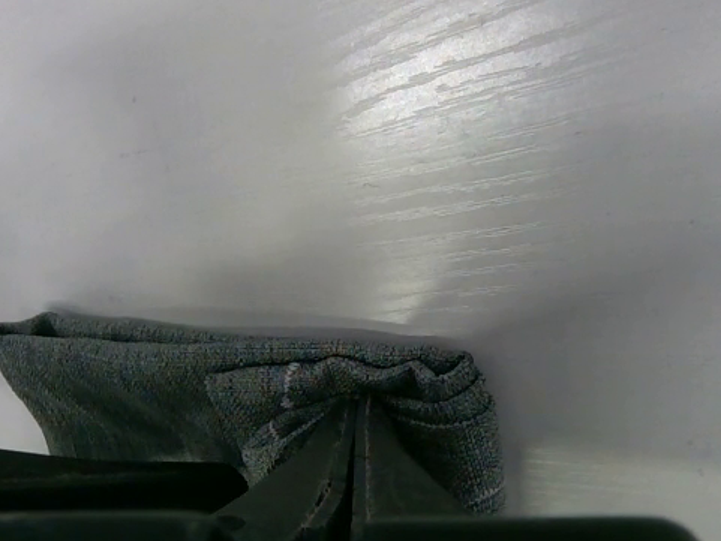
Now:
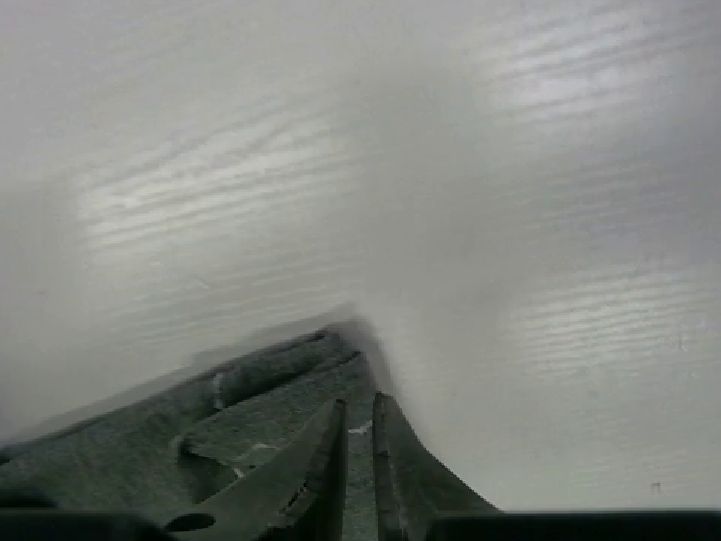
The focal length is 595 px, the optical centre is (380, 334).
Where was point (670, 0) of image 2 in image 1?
out of view
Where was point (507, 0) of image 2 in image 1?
out of view
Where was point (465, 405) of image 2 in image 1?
hidden
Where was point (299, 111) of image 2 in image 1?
[387, 75]
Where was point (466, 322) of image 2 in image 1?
[648, 418]
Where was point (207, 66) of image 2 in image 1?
[251, 8]
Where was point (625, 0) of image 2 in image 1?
out of view
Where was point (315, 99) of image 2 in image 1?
[412, 54]
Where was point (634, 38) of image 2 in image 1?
out of view
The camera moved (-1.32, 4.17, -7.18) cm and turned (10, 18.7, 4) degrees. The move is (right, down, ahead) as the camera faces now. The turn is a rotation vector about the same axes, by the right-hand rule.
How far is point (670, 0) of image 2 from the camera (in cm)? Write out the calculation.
Match in image 1: out of view, so can't triangulate
Depth ≈ 16.7 cm
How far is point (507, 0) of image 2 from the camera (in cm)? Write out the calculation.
Match in image 1: out of view, so can't triangulate
Depth ≈ 17.0 cm
